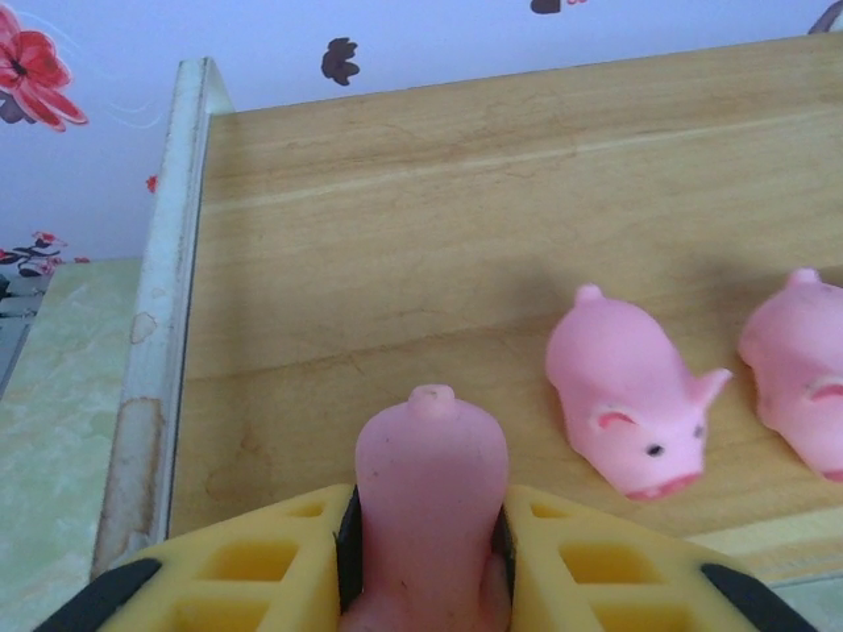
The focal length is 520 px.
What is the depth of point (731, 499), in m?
0.123
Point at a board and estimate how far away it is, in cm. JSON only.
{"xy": [395, 250], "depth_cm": 17.1}
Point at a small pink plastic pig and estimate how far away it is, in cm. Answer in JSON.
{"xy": [431, 468], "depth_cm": 7.6}
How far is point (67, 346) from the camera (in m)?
0.550
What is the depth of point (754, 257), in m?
0.163
